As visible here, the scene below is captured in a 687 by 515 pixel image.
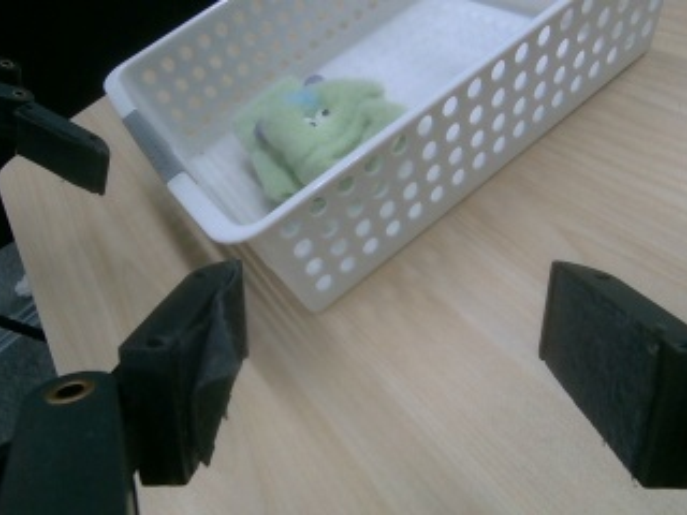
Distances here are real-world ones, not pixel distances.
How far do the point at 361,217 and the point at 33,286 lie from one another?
0.865 feet

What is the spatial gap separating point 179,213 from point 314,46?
0.17 m

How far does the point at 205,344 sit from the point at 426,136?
0.16 meters

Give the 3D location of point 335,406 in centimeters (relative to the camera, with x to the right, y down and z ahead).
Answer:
(-0.3, 6.9, 21.7)

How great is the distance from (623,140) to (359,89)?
148mm

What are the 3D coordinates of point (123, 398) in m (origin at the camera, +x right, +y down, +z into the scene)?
(-0.030, 0.019, 0.065)

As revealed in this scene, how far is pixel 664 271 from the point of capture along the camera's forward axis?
20.5cm

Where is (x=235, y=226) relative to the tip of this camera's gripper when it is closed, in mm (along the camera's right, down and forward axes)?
(-53, -19, 71)

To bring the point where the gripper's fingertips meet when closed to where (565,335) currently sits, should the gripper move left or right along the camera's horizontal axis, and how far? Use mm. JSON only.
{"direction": "right", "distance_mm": 33}

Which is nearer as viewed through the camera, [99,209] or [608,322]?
[608,322]

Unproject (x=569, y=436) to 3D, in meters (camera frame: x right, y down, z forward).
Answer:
(0.089, 0.070, 0.180)

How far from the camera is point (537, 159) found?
262 mm

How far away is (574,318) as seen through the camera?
0.09 m

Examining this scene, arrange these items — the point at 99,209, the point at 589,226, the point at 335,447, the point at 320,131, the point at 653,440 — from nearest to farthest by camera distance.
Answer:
the point at 653,440 → the point at 335,447 → the point at 589,226 → the point at 320,131 → the point at 99,209

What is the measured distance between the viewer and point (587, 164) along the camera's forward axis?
25.0cm

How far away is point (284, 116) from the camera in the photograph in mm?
268

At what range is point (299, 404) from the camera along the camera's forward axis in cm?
22.3

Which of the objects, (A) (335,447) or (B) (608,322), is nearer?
(B) (608,322)

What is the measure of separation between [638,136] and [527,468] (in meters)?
0.19

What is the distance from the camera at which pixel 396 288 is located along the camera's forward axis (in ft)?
0.80

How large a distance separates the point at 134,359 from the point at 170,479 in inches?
0.75

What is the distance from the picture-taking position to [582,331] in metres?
0.09

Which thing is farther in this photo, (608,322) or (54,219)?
(54,219)

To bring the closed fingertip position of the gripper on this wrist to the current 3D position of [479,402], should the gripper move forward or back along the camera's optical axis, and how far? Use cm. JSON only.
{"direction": "forward", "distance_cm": 8.6}

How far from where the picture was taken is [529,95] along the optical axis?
235mm

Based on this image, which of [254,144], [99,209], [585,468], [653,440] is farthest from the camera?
[99,209]

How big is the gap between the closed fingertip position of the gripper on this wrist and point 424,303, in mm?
125
